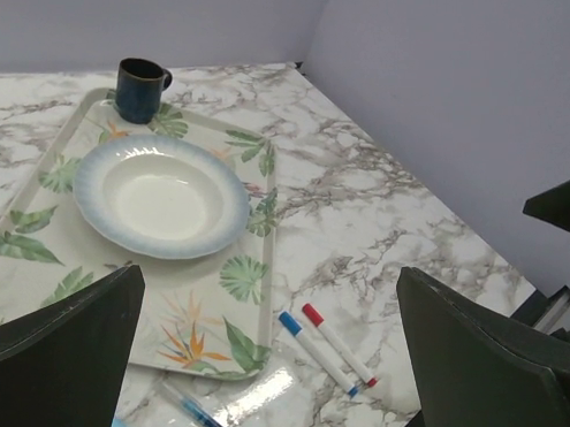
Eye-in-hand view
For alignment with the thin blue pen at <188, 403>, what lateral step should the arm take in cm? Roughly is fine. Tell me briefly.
About 9cm to the left, I think.
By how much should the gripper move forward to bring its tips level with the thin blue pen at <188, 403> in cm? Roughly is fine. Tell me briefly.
6cm in the pointing direction.
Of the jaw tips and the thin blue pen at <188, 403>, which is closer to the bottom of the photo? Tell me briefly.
The thin blue pen at <188, 403> is closer to the bottom edge than the jaw tips.
